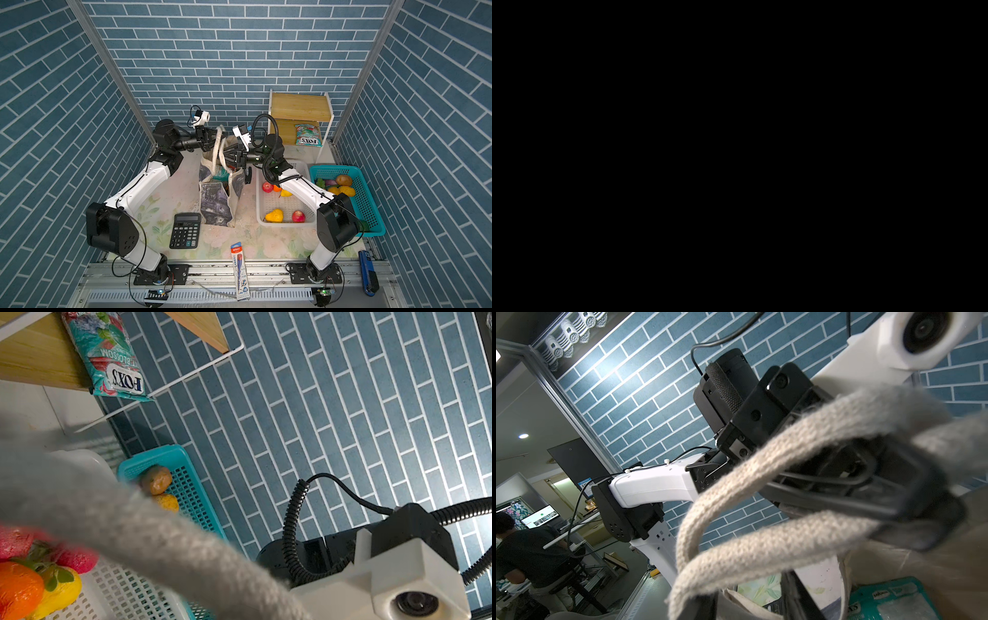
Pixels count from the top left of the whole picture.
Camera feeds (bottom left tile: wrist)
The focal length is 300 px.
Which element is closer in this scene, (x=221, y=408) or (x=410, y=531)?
(x=410, y=531)

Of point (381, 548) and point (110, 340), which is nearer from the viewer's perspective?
point (381, 548)

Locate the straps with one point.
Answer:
(117, 509)

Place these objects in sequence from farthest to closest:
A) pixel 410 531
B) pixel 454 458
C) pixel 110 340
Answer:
pixel 454 458 → pixel 110 340 → pixel 410 531

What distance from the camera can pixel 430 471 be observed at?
669 mm

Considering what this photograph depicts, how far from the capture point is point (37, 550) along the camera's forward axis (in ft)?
1.536

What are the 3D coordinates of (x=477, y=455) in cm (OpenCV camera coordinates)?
(55.2, -2.3, 63.2)

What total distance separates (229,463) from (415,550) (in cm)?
69.2

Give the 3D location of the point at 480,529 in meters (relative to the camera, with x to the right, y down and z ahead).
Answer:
(0.593, 0.152, 0.670)

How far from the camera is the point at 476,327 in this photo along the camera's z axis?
23.08 inches

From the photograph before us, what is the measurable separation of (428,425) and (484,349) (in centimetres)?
19.6

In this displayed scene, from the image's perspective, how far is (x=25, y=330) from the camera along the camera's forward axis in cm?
40.6

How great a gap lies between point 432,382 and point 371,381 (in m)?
0.143

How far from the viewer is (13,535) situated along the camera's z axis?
417 mm

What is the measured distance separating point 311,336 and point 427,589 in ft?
2.200

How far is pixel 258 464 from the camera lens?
77.4 cm

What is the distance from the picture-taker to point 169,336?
29.94 inches

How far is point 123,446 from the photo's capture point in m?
0.854
